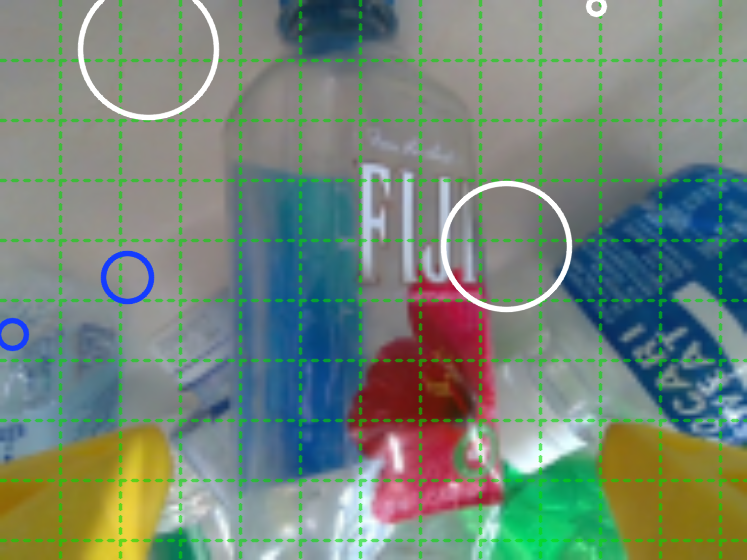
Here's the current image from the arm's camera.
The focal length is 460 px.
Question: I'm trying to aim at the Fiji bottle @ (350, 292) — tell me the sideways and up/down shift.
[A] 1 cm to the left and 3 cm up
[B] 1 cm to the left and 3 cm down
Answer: A

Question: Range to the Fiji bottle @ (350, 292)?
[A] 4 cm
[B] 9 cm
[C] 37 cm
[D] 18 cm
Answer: B

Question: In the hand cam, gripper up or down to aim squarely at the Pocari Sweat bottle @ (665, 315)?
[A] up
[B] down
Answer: A

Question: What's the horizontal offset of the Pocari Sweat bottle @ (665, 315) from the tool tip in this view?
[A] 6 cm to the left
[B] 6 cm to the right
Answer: B

